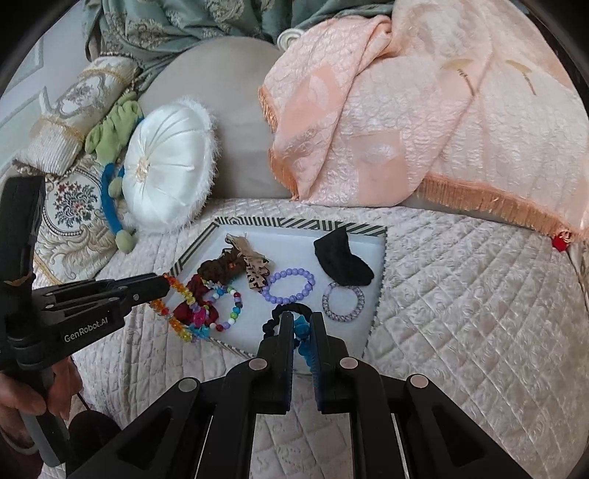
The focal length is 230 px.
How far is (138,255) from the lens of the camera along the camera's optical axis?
1.650ft

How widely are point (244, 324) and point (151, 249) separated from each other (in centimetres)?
38.7

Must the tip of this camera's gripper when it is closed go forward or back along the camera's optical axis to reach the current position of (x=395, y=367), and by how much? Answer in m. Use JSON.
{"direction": "forward", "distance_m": 0.078}

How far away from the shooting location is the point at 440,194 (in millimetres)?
336

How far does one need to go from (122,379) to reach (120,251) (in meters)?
0.49

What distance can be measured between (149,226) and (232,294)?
1.308 feet

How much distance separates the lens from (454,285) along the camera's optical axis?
0.26 meters

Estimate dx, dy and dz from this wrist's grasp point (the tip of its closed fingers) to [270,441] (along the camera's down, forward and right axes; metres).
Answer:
(0.143, 0.045, -0.027)

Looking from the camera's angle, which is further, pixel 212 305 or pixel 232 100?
pixel 232 100

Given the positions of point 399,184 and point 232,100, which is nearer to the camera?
point 399,184

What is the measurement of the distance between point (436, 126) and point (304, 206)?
0.32 m

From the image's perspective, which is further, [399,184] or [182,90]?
[182,90]

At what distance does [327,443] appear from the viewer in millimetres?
165

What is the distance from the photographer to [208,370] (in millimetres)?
247

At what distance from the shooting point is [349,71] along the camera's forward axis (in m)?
0.30

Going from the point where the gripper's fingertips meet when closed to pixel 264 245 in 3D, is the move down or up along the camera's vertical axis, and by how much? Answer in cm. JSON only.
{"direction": "up", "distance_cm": 6.5}

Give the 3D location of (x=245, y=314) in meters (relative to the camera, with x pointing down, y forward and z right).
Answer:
(0.072, 0.298, -0.070)

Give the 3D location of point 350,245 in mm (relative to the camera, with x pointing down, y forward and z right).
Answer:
(-25, 347, 84)

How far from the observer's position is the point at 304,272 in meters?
0.32

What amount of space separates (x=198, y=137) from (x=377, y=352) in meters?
0.55

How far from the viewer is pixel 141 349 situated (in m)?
0.28

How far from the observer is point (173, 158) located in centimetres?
43.8

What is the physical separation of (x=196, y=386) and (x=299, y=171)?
45.0cm

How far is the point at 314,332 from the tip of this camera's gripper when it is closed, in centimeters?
2.7

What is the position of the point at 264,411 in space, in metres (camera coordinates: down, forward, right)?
(0.052, 0.066, -0.011)

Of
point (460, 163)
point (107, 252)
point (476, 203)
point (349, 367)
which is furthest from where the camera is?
point (107, 252)

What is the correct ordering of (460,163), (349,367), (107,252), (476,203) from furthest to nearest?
(107,252) > (476,203) > (460,163) > (349,367)
